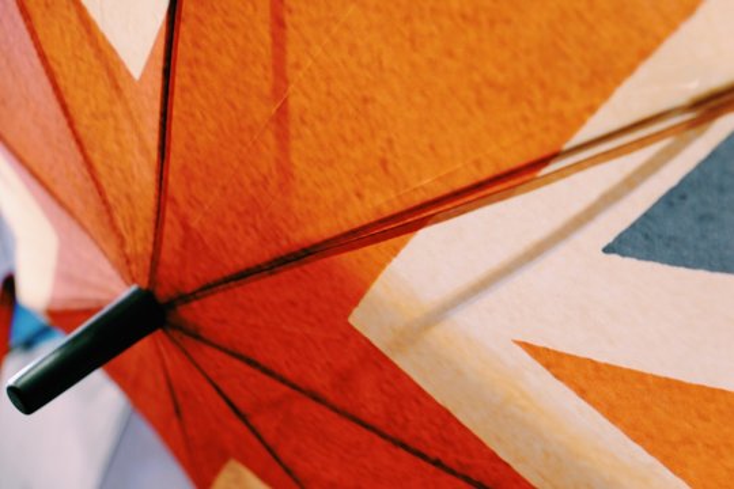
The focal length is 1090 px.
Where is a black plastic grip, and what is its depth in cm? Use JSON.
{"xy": [87, 349], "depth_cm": 37.1}
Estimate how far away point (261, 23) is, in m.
0.297
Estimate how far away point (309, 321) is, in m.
0.344
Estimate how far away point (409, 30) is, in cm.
27.8
